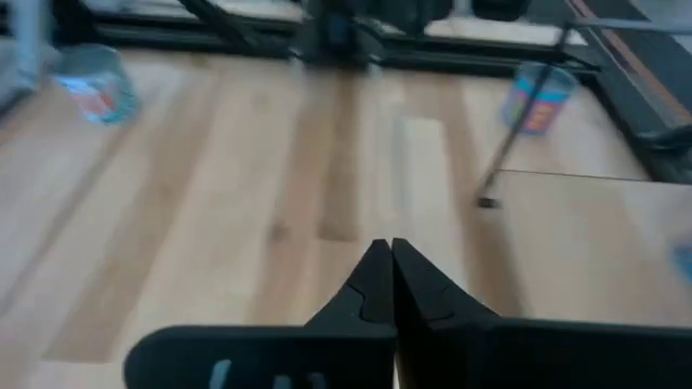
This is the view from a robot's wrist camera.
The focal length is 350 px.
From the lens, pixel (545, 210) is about 29.8 centimetres away.
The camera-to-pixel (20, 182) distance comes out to 35.2 centimetres.
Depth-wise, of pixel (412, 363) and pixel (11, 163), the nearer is pixel (412, 363).
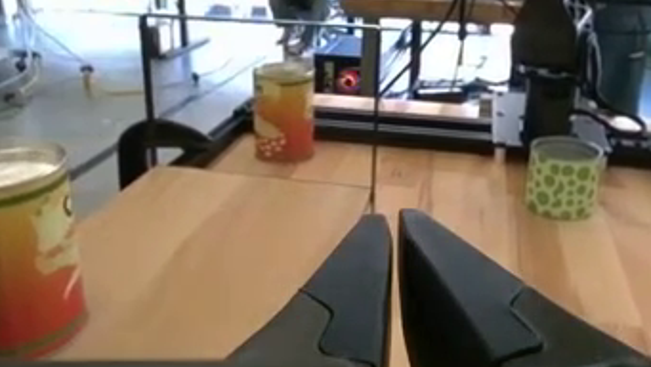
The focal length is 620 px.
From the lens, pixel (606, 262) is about 49.5 centimetres away.
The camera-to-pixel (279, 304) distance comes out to 37.2 centimetres.
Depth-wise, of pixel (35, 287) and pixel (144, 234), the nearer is pixel (35, 287).
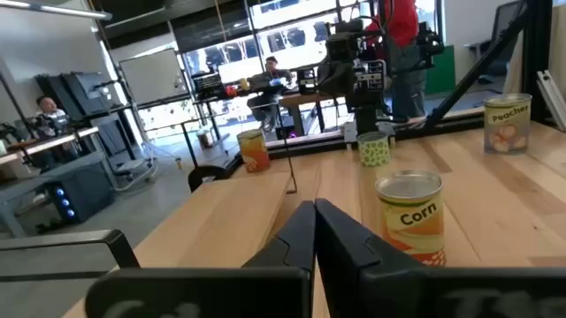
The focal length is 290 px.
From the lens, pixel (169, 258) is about 36.9 centimetres away.
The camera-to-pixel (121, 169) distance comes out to 364.3 centimetres.
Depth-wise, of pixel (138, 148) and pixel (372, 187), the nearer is pixel (372, 187).
